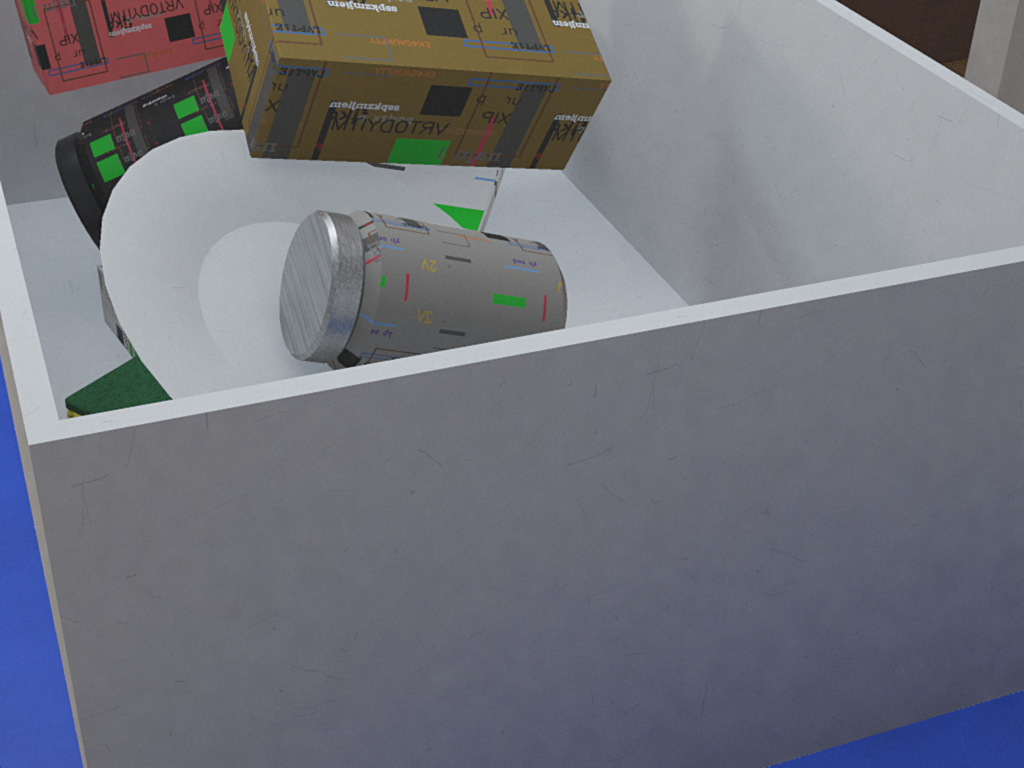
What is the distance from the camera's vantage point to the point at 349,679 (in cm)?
48.1

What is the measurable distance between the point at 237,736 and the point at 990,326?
28.6 centimetres

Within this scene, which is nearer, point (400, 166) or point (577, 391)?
point (577, 391)

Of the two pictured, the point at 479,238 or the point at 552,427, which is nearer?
the point at 552,427

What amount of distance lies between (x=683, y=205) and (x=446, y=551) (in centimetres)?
45.4

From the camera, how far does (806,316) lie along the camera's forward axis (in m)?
0.47

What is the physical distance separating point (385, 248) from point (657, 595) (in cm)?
19.6

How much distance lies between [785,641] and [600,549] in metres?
0.10

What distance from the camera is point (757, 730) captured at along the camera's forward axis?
1.901 feet

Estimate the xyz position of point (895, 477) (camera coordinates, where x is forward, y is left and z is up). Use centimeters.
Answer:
(52.9, -13.7, -3.3)

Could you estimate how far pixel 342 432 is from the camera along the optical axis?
1.401 feet

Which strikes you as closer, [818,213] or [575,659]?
[575,659]

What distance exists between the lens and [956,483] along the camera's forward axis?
1.785ft

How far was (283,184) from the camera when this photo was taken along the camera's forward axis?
71.6 cm

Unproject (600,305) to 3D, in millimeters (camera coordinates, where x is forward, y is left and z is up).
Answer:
(889, -53, 47)

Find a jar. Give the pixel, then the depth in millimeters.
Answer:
[410, 289], 621 millimeters

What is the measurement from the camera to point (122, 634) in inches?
17.18

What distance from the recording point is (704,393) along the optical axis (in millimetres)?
472
